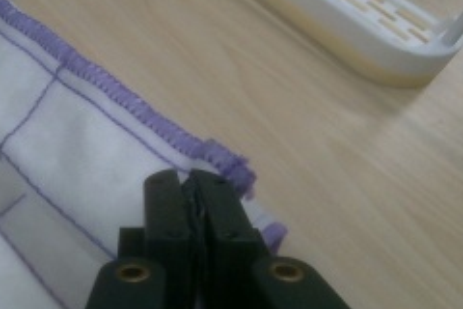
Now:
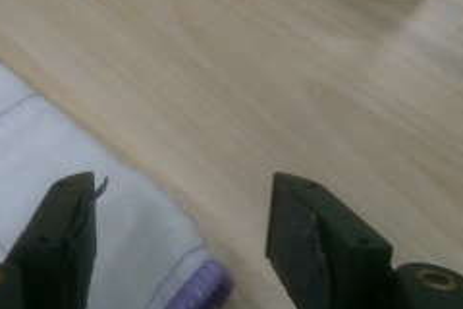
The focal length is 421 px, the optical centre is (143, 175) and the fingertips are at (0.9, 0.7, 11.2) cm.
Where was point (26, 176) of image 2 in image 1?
[121, 170]
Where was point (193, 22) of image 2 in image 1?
[251, 86]
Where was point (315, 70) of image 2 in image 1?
[336, 133]
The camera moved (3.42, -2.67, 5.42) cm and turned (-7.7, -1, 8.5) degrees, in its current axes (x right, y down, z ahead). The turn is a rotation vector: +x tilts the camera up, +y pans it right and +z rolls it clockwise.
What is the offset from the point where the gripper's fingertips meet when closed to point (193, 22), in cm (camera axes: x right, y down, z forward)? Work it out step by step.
Same point in image 1: (251, 86)
Lens distortion: small
Corrected for the turn = (251, 86) rotated by (7.7, 1, -8.5) degrees = (244, 8)
Disparity in x = 244 − 193 = 51 px
Pixels from centre = 244 − 143 = 101 px
Depth = (focal length × move right − pixels from centre × move ahead) ÷ disparity = (421 × 3.42 − 101 × 5.42) ÷ 51 = (1439.82 − 547.42) ÷ 51 = 892.4 ÷ 51 = 17.5 cm
Right of the camera = (x − centre x) × depth ÷ focal length = (193 − 143) × 17.5 ÷ 421 = 2.1 cm
Down from the camera = (y − centre y) × depth ÷ focal length = (22 − 175) × 17.5 ÷ 421 = -6.4 cm
Offset = (right, down, depth) − fingertips = (2.1, -6.4, 17.5) − (0.9, 0.7, 11.2) = (1.2, -7.1, 6.3) cm
Between the fingers? no
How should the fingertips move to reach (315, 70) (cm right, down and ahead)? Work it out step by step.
Same point in image 1: (336, 133)
Lens distortion: small
Corrected for the turn = (336, 133) rotated by (7.7, 1, -8.5) degrees = (338, 44)
Disparity in y = 44 − 70 = -26 px
Pixels from centre = 44 − 175 = -131 px
Depth = (focal length × move down − pixels from centre × move ahead) ÷ disparity = (421 × (-2.67) − (-131) × 5.42) ÷ (-26) = (-1124.07 − (-710.02)) ÷ (-26) = -414.05 ÷ (-26) = 15.9 cm
Right of the camera = (x − centre x) × depth ÷ focal length = (315 − 143) × 15.9 ÷ 421 = 6.5 cm
Down from the camera = (y − centre y) × depth ÷ focal length = (70 − 175) × 15.9 ÷ 421 = -4.0 cm
Offset = (right, down, depth) − fingertips = (6.5, -4.0, 15.9) − (0.9, 0.7, 11.2) = (5.6, -4.7, 4.7) cm
Between the fingers? no
